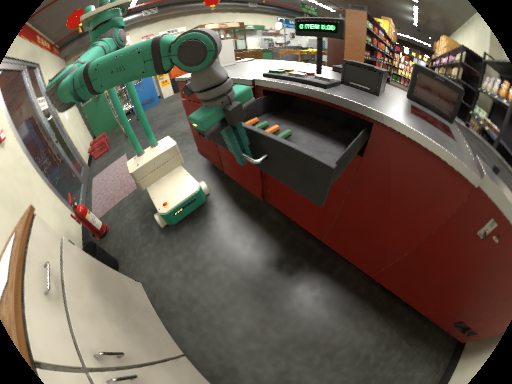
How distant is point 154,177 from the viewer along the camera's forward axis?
1.194 meters

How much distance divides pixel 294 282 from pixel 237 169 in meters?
0.818

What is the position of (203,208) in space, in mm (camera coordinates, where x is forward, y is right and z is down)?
(1294, -408, 128)

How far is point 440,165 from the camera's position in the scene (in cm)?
26.7

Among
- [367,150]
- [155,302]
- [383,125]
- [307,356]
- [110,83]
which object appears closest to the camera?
[110,83]

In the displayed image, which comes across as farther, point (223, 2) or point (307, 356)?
point (223, 2)

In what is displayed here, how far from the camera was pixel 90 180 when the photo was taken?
70.72 inches

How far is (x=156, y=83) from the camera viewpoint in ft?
12.596

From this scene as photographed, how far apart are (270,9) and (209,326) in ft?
27.872

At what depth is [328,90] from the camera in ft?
1.460

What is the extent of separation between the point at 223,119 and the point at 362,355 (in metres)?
1.243

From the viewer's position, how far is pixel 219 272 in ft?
3.139

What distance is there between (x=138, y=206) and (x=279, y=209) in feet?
4.224

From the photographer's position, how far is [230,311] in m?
0.794

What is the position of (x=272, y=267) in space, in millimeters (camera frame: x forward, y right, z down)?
(958, 98, 450)

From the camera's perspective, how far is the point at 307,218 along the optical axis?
0.924 metres

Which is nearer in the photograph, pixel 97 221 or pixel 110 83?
pixel 110 83

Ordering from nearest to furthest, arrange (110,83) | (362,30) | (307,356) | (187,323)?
(110,83) < (307,356) < (187,323) < (362,30)

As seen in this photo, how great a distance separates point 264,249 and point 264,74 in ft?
3.120

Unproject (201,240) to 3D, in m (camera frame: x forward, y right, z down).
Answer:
(1.111, -0.374, 0.333)

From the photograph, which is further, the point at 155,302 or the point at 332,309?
the point at 155,302

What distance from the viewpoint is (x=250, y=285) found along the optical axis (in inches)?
35.19

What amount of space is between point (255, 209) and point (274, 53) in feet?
23.089
